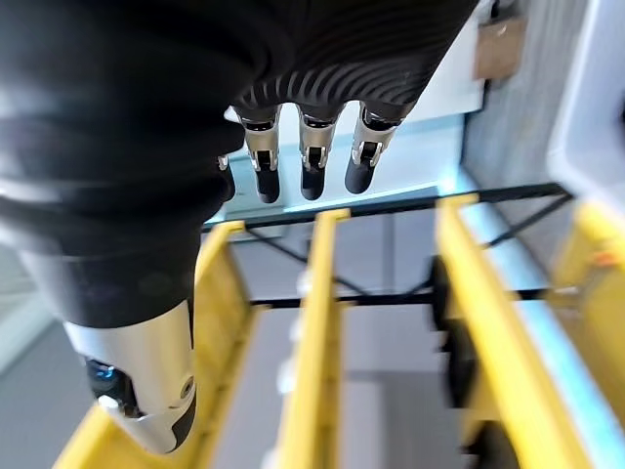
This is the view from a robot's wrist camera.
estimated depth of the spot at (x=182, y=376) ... 0.079 m
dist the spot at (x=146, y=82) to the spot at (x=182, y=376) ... 0.066 m
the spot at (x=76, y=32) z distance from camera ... 0.038 m
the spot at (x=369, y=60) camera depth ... 0.074 m
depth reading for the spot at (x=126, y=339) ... 0.065 m
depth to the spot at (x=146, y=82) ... 0.045 m
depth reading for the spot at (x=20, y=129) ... 0.043 m
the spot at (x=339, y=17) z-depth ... 0.062 m
